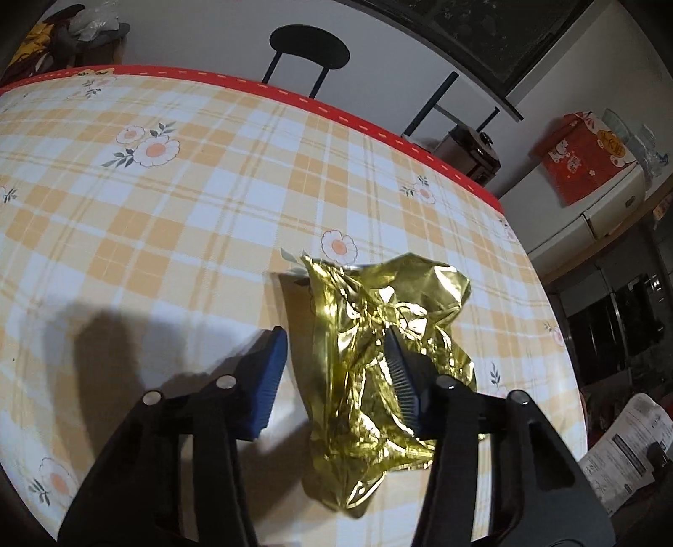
| sensor-to-surface at column 441, row 123 distance | 109.2cm |
| proximity winner the surface at column 537, row 247 vs the checked table at column 168, row 210 | the checked table at column 168, row 210 |
| sensor-to-surface at column 475, row 421 distance | 5.6cm |
